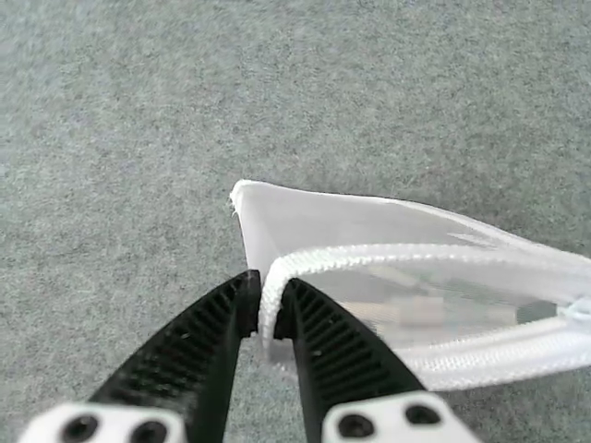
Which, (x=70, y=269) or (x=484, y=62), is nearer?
(x=70, y=269)

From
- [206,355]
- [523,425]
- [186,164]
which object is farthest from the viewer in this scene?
[186,164]

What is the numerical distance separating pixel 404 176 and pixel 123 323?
0.233 m

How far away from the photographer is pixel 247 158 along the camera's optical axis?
333 millimetres

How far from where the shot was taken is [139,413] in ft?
0.241

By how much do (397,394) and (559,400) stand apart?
0.876 feet

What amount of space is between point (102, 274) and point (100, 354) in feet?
0.182

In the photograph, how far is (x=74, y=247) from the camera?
0.311 meters

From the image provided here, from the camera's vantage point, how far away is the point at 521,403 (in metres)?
0.277

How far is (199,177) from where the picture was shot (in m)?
0.328

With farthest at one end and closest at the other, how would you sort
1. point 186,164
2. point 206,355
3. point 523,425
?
point 186,164, point 523,425, point 206,355

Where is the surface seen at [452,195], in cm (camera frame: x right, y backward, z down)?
(12.8, -32.3, -1.7)

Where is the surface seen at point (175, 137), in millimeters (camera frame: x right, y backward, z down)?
(-88, -339, -64)

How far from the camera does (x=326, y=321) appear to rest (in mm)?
108

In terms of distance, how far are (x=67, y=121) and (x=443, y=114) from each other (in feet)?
1.006

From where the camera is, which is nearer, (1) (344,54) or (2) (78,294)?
(2) (78,294)

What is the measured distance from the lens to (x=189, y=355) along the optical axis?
0.309ft

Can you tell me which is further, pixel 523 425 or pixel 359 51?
pixel 359 51

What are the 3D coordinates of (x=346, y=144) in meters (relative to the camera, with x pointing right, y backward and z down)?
(0.049, -0.337, -0.059)

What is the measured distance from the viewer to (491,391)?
28.0cm

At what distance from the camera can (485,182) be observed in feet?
1.069

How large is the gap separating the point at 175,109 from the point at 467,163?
239 millimetres

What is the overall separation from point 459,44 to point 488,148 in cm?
10.1
